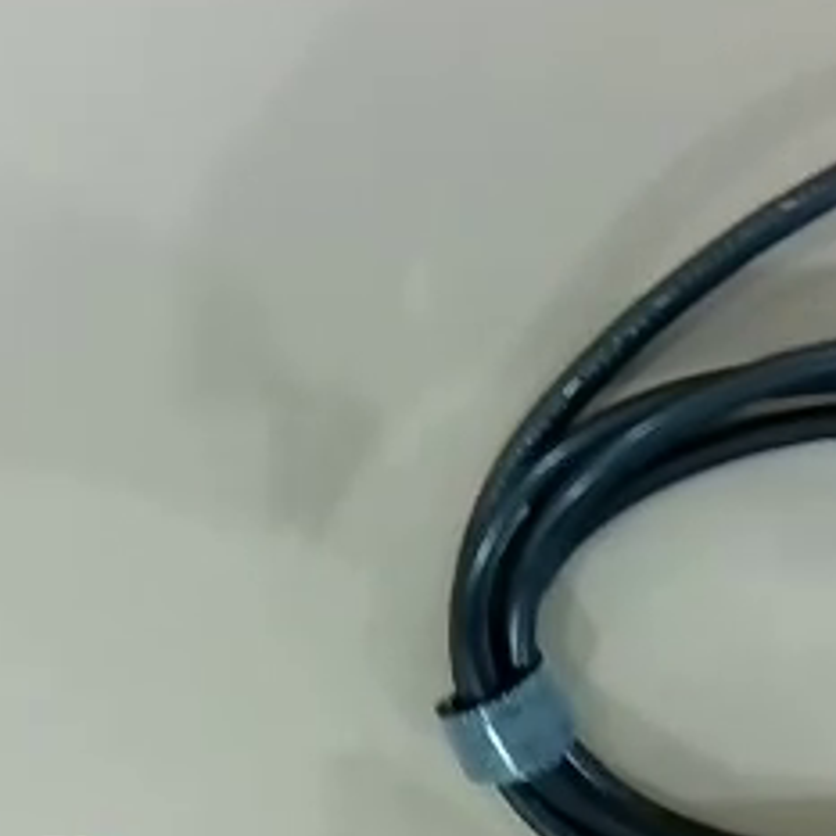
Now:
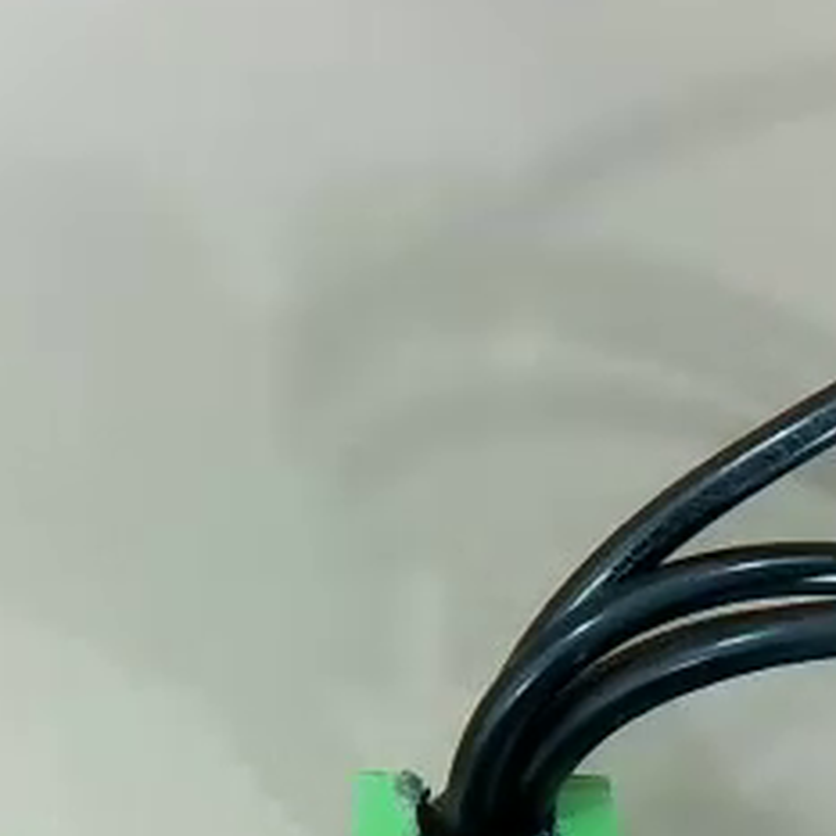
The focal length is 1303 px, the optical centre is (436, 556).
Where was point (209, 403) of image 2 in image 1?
[396, 390]
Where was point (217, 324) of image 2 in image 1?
[399, 320]
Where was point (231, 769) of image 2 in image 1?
[428, 721]
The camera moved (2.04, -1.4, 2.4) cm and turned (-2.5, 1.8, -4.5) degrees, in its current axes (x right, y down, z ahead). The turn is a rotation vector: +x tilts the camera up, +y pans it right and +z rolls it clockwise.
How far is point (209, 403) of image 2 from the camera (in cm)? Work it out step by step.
Match in image 1: (396, 390)
Lens distortion: small
Without the rotation = (396, 390) rotated by (2.5, -1.8, 4.5) degrees = (370, 327)
Shift in x = 370 - 209 = 161 px
Pixels from centre = 370 - 436 = -66 px
Depth = (focal length · move right - pixels from centre · move ahead) / shift = (1303 · 2.04 - (-66) · 2.4) / 161 = (2658.12 - (-158.4)) / 161 = 2816.52 / 161 = 17.5 cm
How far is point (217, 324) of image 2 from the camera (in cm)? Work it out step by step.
Match in image 1: (399, 320)
Lens distortion: small
Without the rotation = (399, 320) rotated by (2.5, -1.8, 4.5) degrees = (379, 257)
Shift in x = 379 - 217 = 162 px
Pixels from centre = 379 - 436 = -57 px
Depth = (focal length · move right - pixels from centre · move ahead) / shift = (1303 · 2.04 - (-57) · 2.4) / 162 = (2658.12 - (-136.8)) / 162 = 2794.92 / 162 = 17.3 cm
